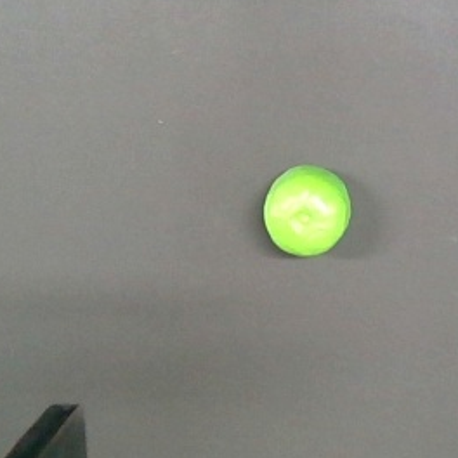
gripper aperture needed for the apple?
about 76 millimetres
